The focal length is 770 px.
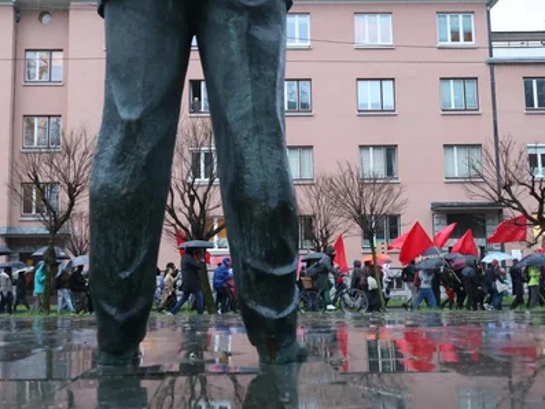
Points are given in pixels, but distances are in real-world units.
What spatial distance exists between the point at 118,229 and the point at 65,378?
2.88 ft

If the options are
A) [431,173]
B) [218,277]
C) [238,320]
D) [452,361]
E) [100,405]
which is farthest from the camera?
[431,173]

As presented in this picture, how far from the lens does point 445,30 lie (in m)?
39.3

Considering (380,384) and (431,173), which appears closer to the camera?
(380,384)

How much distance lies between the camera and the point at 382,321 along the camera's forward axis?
8304mm

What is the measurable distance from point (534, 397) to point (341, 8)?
124ft

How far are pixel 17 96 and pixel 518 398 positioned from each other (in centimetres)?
3832

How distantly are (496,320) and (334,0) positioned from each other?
33.0m

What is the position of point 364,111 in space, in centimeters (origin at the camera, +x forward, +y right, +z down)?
(3846, 455, -460)

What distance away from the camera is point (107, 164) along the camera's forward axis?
3895 millimetres

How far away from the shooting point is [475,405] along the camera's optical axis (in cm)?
259

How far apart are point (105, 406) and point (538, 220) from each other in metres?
19.7

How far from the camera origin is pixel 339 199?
33.7m

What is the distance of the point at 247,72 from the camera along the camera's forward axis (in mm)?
3924

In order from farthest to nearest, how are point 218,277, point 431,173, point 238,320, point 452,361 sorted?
point 431,173 > point 218,277 > point 238,320 > point 452,361

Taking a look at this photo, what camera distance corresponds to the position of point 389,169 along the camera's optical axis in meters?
38.2

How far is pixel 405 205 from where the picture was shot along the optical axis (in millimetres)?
37337

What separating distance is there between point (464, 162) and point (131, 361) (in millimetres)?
35963

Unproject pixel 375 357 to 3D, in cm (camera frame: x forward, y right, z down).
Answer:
(402, 53, 78)

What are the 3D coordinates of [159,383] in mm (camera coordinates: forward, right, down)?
(3061, -447, 710)

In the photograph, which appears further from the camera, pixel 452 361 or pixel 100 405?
pixel 452 361

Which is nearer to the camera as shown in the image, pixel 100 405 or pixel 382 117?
pixel 100 405

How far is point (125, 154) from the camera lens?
153 inches
